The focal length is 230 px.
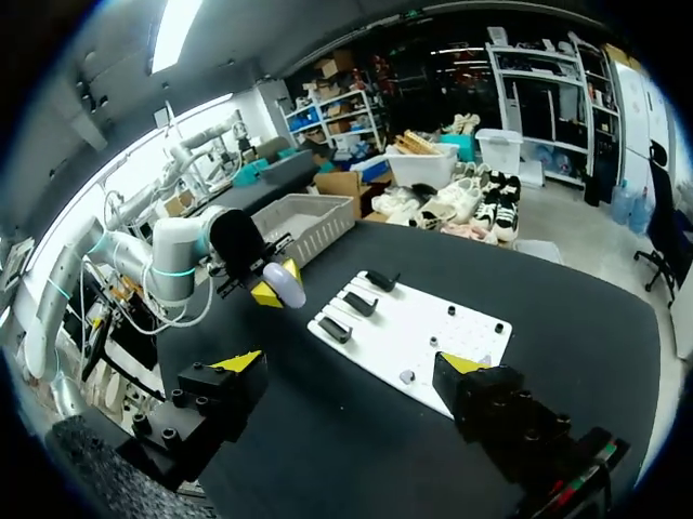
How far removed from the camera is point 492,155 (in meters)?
1.058

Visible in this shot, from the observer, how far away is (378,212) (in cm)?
116.9

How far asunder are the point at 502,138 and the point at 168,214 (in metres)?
3.760

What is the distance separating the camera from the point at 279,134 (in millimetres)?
4387

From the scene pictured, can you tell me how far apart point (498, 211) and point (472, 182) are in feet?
0.836

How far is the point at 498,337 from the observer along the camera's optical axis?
0.265 meters

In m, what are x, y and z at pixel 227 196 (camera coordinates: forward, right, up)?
(1.875, -1.178, 0.721)

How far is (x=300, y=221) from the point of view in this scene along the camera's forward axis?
76.6 centimetres

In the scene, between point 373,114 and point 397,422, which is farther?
point 373,114

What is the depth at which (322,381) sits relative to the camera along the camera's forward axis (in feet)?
1.012

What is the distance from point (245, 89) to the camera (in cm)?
342.7

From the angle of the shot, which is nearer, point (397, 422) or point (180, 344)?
point (397, 422)

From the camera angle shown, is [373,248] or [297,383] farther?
[373,248]

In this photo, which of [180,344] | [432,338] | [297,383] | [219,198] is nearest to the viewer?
[432,338]

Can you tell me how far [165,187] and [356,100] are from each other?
3.276 metres

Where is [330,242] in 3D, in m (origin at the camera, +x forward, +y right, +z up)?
(0.590, -0.053, 0.075)

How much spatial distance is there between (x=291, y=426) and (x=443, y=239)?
46.2 centimetres

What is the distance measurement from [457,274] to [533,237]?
164.5 cm

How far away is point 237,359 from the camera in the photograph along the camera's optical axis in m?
0.088

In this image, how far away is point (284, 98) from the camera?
13.167ft

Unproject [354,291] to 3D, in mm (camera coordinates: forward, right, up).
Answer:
(422, 6, -37)

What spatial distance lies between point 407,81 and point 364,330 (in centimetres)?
405.0

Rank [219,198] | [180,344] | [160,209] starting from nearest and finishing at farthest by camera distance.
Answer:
1. [180,344]
2. [219,198]
3. [160,209]
